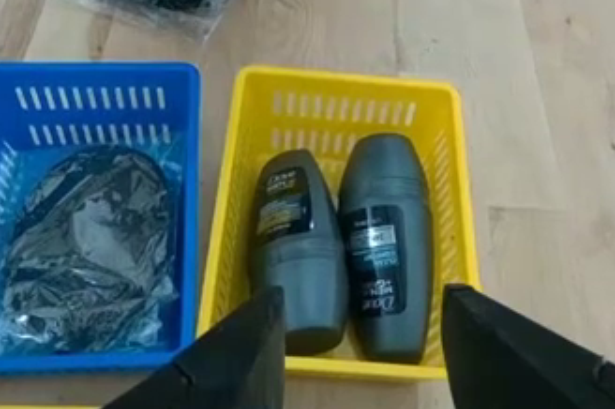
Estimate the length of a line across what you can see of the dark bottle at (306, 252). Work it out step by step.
Real size ≈ 4.2 cm
Opposite edges: (250, 252), (342, 252)
Size in the image = 342 - 250 = 92 px
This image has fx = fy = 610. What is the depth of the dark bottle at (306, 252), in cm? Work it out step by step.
Distance from the camera = focal length * real size / size in the image = 610 * 4.2 / 92 = 27.8 cm
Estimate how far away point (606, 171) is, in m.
0.362
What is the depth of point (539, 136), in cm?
37.3
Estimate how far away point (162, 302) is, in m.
0.248
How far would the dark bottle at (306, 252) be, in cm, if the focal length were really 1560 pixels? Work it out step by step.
Distance from the camera = focal length * real size / size in the image = 1560 * 4.2 / 92 = 71.2 cm
